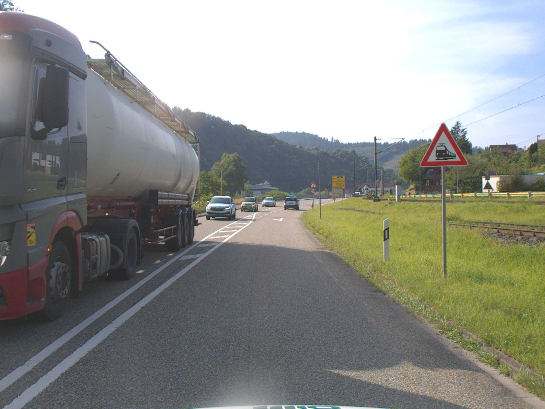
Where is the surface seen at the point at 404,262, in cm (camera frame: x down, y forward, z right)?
(112, 1117, 267)

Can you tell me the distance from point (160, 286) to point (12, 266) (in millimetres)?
3311

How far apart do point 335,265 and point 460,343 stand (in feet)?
22.8

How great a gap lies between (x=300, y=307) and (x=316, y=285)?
2.21 meters

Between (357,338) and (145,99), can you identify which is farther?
(145,99)

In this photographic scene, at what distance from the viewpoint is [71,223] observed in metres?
7.13

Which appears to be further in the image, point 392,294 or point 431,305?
point 392,294

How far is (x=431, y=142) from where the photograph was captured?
9790mm

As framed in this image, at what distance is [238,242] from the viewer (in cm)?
1890

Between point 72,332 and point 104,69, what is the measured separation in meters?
5.41

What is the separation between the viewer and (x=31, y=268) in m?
6.43

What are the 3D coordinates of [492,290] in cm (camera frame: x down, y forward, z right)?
(118, 800, 319)

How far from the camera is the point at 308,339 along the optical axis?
6030 millimetres

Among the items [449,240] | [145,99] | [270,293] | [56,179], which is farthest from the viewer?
[449,240]

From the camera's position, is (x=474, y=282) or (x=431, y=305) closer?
(x=431, y=305)

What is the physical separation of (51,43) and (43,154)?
1425mm

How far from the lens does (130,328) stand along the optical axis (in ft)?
20.9

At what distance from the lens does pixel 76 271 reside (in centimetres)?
758

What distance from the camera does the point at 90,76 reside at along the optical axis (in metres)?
7.89

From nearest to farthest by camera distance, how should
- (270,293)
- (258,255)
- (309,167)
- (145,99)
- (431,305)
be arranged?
(431,305)
(270,293)
(145,99)
(258,255)
(309,167)

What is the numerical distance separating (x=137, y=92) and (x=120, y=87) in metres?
0.71

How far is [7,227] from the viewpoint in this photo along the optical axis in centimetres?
634

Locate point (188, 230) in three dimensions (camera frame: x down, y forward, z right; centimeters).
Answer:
(84, 1850, -281)
